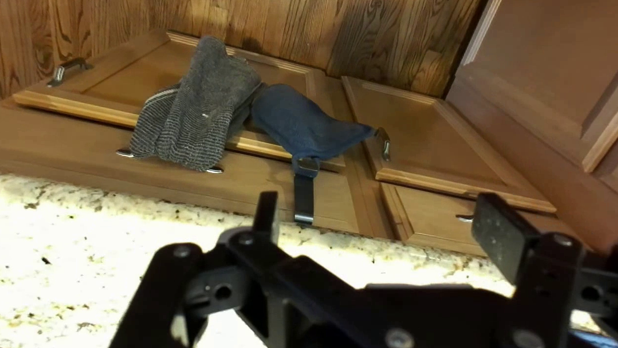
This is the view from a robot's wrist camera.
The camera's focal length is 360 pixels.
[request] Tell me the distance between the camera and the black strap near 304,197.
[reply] 427 mm
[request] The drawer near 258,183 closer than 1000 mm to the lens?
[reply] Yes
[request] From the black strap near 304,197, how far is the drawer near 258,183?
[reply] 63 mm
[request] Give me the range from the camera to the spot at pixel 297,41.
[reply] 1126 mm
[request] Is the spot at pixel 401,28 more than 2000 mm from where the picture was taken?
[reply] No
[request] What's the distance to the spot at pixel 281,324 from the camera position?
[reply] 99 mm
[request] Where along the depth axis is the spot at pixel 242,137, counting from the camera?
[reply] 517 mm
